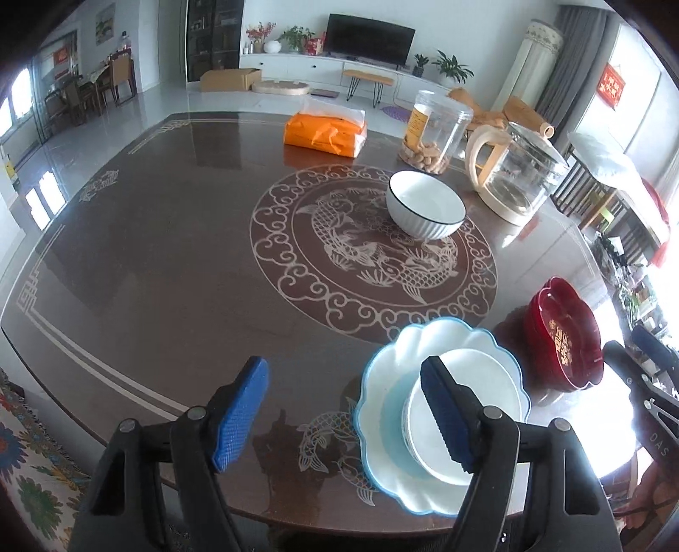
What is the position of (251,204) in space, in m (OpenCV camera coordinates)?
(-0.129, -0.122, 0.334)

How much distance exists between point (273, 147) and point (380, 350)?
0.421 metres

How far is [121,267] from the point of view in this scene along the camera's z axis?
0.808 ft

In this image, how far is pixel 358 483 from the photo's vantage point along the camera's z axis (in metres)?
0.183

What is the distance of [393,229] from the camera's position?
0.354 m

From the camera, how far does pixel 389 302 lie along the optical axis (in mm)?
288

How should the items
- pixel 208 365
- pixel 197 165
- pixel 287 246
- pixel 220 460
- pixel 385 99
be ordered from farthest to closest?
1. pixel 385 99
2. pixel 197 165
3. pixel 287 246
4. pixel 208 365
5. pixel 220 460

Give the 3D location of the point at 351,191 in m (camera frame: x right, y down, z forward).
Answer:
(0.013, -0.156, 0.384)

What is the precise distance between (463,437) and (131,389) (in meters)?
0.279

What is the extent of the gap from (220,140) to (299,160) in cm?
19.3

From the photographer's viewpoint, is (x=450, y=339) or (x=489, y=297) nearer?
(x=450, y=339)

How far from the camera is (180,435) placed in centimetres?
6.0

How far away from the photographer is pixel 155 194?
0.321 m

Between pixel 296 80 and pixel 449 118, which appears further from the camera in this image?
pixel 296 80

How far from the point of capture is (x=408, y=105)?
2.142 m

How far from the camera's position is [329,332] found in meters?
0.257

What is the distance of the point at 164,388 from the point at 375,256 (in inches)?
11.04

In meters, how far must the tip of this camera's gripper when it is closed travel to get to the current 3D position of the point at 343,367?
0.116

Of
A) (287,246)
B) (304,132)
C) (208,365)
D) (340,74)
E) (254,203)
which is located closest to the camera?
(208,365)

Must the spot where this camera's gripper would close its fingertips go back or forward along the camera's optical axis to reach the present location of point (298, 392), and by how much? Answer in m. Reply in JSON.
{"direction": "forward", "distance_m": 0.090}

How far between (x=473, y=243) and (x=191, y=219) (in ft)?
1.380

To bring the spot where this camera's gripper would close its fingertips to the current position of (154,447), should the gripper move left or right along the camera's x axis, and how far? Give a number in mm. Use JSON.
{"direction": "left", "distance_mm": 62}

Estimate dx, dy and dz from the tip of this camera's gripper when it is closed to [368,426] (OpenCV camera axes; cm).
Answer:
(1.9, 6.3, 4.2)

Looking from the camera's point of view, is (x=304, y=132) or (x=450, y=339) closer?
(x=450, y=339)

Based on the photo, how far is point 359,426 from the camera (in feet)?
0.542

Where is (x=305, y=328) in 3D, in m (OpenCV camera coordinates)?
(-0.037, 0.036, 0.255)

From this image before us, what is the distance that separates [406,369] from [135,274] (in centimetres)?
33.0
